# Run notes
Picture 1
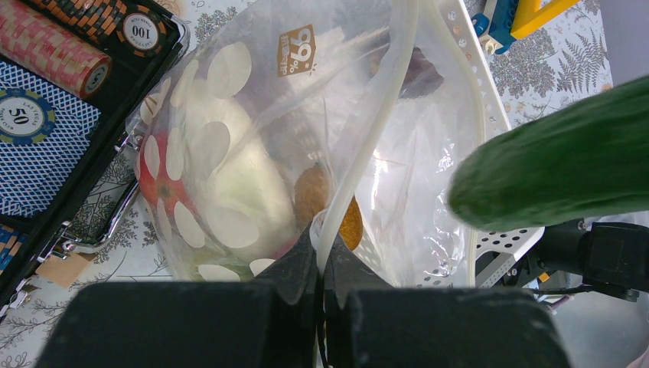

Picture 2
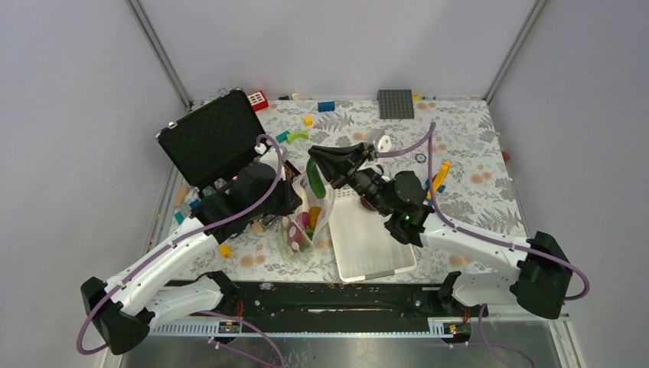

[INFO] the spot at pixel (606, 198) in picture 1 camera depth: 7 centimeters.
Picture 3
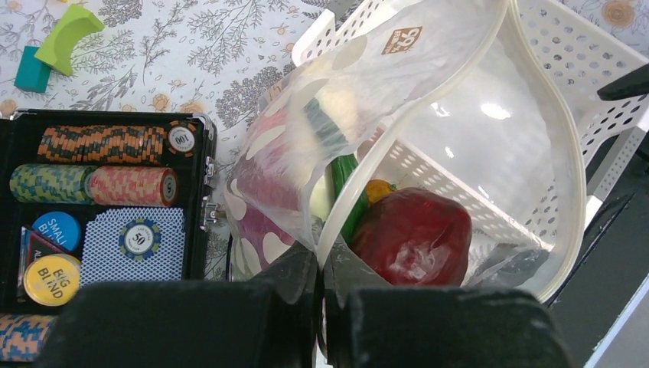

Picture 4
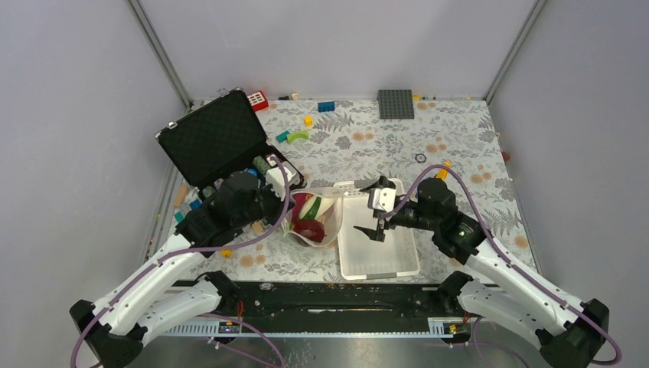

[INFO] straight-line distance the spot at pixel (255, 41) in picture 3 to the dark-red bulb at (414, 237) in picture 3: 32 centimeters.
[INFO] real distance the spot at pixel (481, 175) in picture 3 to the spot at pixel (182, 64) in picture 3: 37 centimeters.
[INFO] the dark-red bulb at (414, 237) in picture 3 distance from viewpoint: 19 centimeters.
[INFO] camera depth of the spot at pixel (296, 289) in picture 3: 7 centimeters.
